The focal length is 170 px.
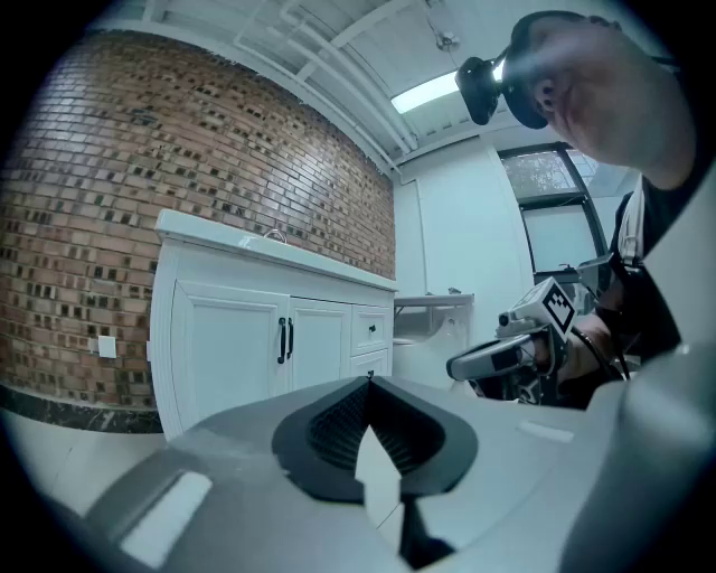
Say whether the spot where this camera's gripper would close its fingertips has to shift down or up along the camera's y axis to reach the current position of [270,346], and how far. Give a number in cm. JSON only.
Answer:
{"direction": "down", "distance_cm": 11.3}

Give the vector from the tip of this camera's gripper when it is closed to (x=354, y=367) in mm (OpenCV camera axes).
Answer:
(-39, 291, 579)

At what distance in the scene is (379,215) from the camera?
69.98 inches

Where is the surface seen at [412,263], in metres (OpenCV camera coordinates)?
(0.568, -0.274, 1.824)

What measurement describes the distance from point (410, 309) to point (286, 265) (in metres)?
1.49

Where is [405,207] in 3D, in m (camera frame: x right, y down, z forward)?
(0.552, -1.005, 1.950)

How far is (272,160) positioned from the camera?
87.4 centimetres

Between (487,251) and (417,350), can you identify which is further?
(487,251)

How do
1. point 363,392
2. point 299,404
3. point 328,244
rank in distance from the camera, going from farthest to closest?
point 328,244, point 363,392, point 299,404

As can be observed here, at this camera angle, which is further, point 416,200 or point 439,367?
point 416,200

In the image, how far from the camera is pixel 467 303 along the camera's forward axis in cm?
107.7

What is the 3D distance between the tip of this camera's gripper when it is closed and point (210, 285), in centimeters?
43.8

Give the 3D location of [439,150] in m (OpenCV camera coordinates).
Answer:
(0.999, -1.770, 1.699)

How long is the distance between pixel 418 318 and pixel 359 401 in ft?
5.62

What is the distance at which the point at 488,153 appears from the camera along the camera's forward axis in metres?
1.31

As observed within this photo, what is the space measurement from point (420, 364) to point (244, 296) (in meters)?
1.10

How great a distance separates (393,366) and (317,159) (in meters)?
1.69

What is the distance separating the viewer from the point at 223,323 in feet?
1.14

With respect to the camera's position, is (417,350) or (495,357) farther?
(417,350)

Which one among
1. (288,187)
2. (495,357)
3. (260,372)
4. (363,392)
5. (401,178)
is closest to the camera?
(363,392)

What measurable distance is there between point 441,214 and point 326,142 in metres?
1.36

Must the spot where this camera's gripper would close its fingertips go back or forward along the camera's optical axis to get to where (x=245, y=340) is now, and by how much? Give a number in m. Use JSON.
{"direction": "forward", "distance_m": 0.275}

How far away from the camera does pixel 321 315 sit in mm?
586

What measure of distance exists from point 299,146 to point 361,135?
0.94 metres

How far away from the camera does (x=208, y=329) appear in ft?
1.05

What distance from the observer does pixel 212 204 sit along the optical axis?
2.081ft

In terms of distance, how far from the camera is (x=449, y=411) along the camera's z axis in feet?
0.20
